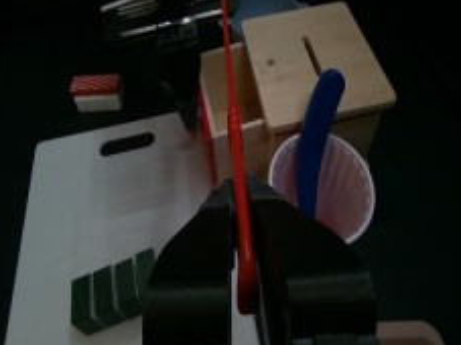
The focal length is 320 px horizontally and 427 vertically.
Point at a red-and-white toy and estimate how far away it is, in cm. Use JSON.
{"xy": [96, 88], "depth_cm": 49.3}
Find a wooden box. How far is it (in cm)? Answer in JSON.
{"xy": [299, 67], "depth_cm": 37.8}
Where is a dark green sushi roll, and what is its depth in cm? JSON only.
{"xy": [114, 293], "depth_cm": 33.4}
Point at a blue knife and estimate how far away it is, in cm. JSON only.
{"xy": [323, 114], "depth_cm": 31.3}
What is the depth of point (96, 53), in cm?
58.0
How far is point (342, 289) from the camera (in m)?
0.071
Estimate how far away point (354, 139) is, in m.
0.388
